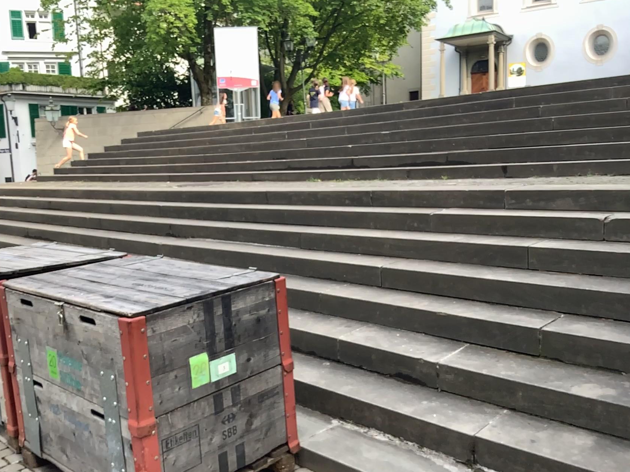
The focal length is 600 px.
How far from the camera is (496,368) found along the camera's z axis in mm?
3021

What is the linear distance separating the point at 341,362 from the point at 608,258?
5.37 ft

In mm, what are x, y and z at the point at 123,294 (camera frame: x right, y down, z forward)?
(-783, 242, 2429)

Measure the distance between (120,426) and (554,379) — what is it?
6.41ft

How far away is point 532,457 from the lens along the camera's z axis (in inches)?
96.4

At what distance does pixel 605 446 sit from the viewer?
7.98 feet

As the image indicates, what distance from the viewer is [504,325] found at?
335 centimetres

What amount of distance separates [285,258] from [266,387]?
2208mm

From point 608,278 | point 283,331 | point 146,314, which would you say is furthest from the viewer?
point 608,278

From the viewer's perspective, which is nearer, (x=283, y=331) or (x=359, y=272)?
(x=283, y=331)

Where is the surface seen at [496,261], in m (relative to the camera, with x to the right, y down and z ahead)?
(1.17, 0.17, 3.93)

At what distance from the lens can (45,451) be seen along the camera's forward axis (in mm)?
3051

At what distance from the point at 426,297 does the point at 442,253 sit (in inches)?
22.3

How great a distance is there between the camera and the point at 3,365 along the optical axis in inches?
128

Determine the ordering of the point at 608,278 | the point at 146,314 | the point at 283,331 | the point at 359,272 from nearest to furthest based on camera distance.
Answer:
the point at 146,314, the point at 283,331, the point at 608,278, the point at 359,272

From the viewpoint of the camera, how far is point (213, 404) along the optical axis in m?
2.47

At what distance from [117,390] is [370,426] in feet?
4.14

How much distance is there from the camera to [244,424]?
2605 mm

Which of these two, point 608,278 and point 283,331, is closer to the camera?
point 283,331

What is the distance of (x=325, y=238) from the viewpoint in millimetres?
4994

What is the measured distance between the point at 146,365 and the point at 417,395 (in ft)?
4.73

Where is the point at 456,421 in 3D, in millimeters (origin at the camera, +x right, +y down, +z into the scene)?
(646, 844, 2766)

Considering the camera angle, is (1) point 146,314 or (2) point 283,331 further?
(2) point 283,331
